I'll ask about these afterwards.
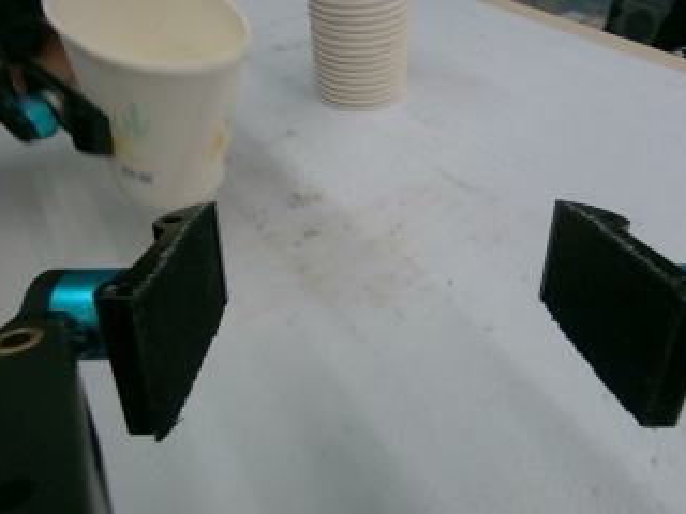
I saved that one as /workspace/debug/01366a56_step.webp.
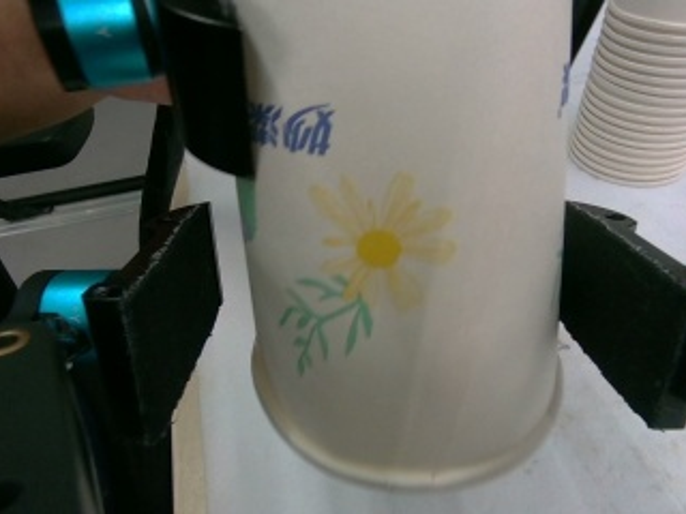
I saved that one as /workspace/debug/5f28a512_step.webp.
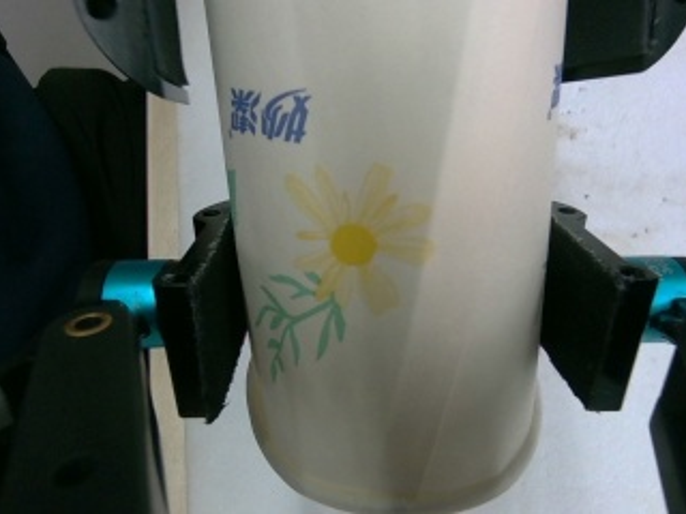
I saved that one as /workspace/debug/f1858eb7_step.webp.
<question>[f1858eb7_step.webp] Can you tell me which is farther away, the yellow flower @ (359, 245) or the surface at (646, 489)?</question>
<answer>surface at (646, 489)</answer>
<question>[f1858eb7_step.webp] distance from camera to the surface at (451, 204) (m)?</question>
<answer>0.070</answer>
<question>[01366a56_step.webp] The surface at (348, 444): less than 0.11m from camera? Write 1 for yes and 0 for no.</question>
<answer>0</answer>
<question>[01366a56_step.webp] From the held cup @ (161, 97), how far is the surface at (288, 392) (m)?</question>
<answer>0.130</answer>
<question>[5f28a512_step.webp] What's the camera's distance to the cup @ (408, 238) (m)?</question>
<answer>0.075</answer>
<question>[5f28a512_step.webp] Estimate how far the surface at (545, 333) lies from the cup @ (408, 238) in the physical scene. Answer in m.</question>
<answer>0.039</answer>
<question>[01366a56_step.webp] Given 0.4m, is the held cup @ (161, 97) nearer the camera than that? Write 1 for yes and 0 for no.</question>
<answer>1</answer>
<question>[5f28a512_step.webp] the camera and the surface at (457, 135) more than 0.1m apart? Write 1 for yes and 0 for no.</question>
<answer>0</answer>
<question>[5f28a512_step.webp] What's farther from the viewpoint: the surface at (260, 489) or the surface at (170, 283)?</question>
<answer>surface at (260, 489)</answer>
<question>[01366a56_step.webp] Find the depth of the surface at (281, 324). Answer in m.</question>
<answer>0.226</answer>
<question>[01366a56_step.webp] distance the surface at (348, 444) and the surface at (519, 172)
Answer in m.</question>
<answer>0.202</answer>
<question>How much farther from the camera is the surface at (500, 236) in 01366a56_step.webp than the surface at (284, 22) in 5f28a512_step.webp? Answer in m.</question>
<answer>0.184</answer>
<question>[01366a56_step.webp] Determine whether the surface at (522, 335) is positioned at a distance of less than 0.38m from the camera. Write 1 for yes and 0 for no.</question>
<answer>1</answer>
